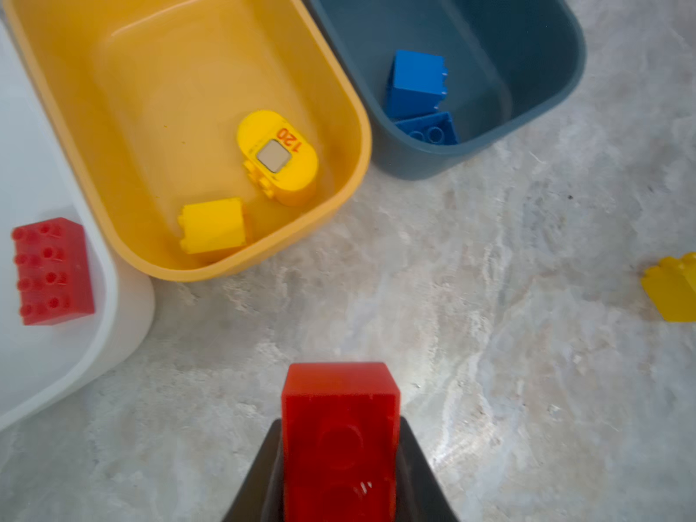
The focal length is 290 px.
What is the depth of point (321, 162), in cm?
24.0
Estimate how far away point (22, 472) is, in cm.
19.5
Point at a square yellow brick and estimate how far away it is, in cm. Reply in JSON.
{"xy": [215, 223], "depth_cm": 19.5}
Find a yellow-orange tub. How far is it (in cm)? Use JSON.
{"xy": [151, 75], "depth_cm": 24.3}
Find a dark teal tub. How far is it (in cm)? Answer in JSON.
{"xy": [510, 46], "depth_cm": 24.1}
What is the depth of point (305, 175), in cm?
20.5
